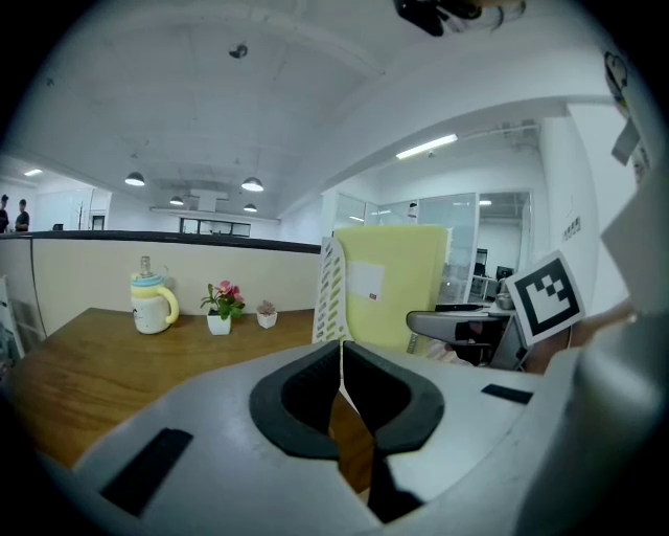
> From where this photo was taken, how far away is the point at 323,356 (cm)? Digits only.
8.5
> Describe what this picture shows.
A wide-angle view past a gripper with black fingers shows a wooden table with a bottle and two small potted plants, a yellow-green chair back beside it, and a white-walled office behind.
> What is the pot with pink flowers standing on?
The wooden table.
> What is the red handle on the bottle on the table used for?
The bottle's handle is yellow, not red.
